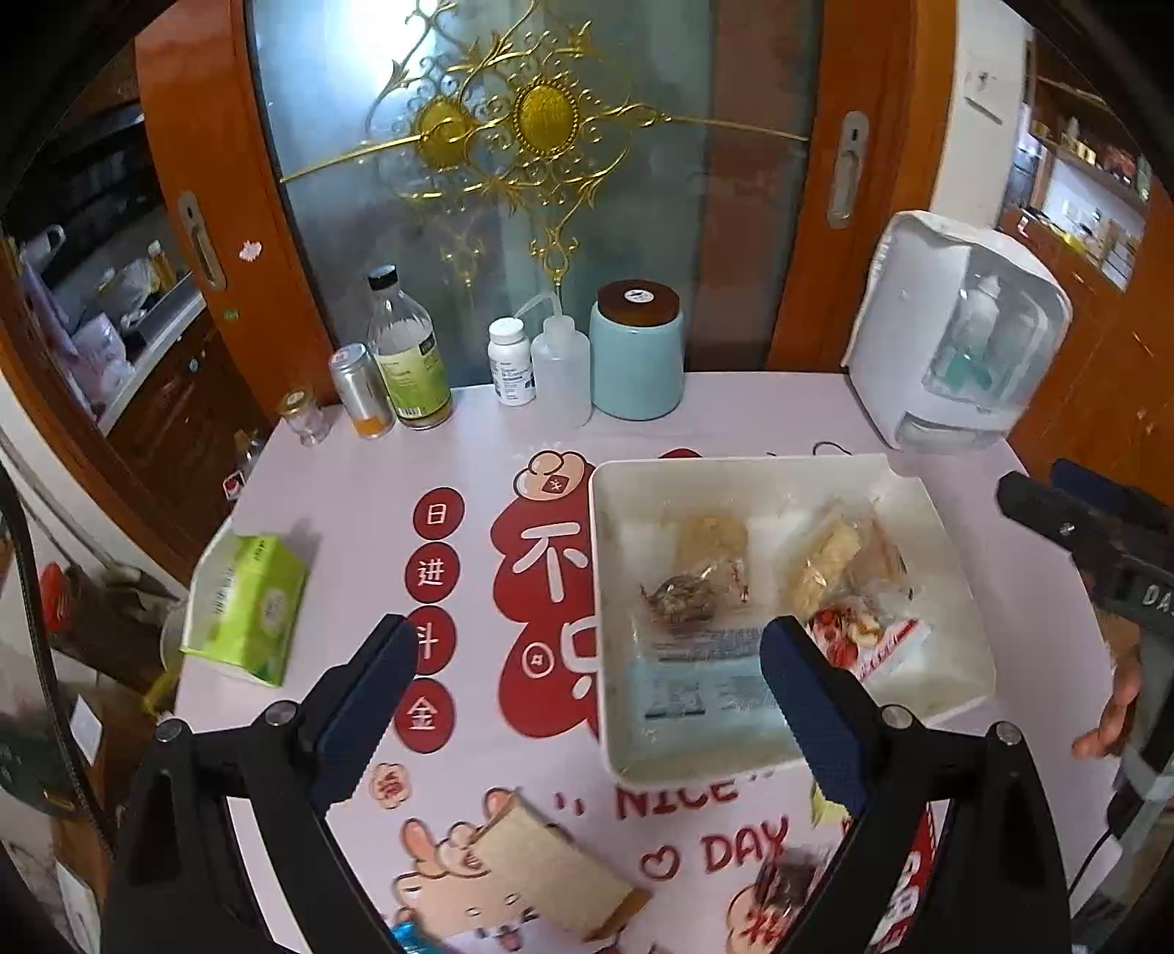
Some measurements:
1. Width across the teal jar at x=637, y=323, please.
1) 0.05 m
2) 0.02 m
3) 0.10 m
3)
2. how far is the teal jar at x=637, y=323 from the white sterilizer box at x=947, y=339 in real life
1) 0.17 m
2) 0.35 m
2)
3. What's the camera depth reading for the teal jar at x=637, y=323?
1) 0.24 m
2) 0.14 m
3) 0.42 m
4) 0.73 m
3)
